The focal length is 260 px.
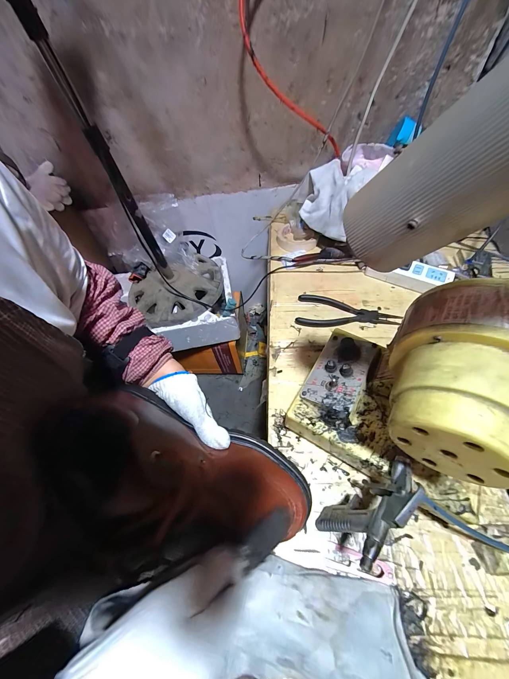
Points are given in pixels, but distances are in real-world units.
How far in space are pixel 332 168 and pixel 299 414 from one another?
1.648 feet

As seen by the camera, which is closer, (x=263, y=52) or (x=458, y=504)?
(x=458, y=504)

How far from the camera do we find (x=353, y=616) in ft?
0.820

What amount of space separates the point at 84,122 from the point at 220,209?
37.7cm

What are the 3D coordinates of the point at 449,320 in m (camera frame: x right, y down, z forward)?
(0.162, -0.016, 0.212)

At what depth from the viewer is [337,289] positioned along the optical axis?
1.725 feet

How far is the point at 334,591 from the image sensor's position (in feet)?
0.855

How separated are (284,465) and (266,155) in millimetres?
741

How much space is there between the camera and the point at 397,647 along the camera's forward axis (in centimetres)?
23.8

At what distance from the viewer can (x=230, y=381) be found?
3.205ft

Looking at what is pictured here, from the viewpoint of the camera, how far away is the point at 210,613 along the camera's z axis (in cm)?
19.7

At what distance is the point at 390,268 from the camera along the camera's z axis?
0.188 m

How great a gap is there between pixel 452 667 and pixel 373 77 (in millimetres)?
881

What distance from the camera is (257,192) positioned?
71.9 cm

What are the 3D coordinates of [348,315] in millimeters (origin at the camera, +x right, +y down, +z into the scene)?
(177, -45, 481)

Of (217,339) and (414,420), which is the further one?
(217,339)

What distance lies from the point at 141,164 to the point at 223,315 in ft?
1.444

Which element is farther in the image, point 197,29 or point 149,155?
point 149,155

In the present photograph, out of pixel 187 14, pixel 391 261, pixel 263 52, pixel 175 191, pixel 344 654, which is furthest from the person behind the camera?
pixel 175 191

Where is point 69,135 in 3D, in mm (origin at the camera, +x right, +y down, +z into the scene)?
(-449, -494, 619)

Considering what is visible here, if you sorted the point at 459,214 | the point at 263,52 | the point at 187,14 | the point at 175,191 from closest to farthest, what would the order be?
1. the point at 459,214
2. the point at 187,14
3. the point at 263,52
4. the point at 175,191

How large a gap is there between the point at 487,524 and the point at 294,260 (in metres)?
0.498

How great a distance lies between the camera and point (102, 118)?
1.954 feet
